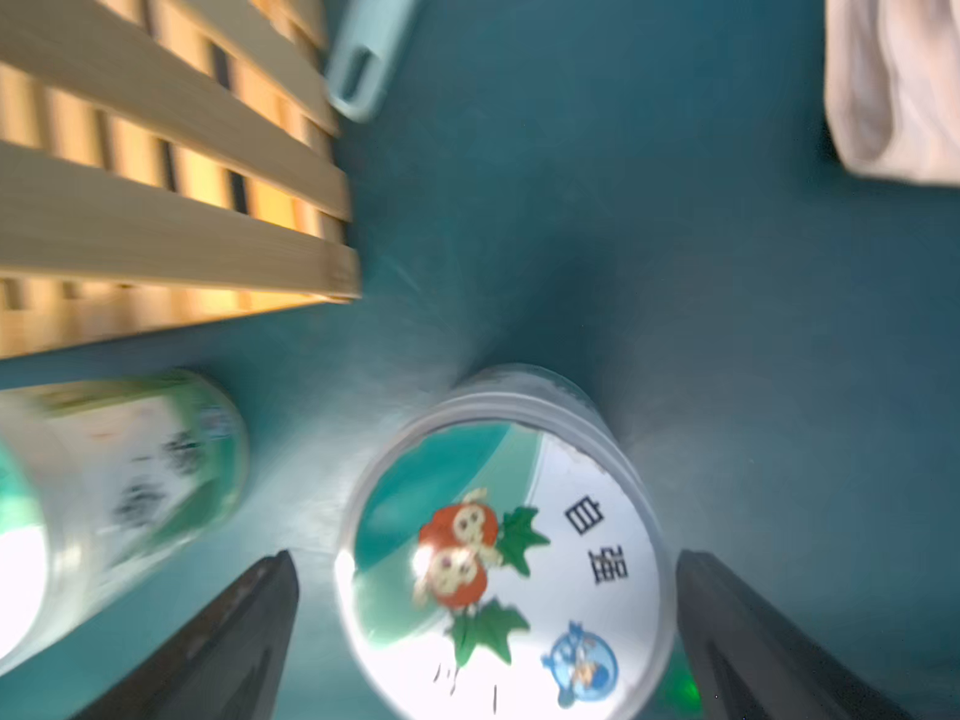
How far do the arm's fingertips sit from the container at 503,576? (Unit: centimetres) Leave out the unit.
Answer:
0.7
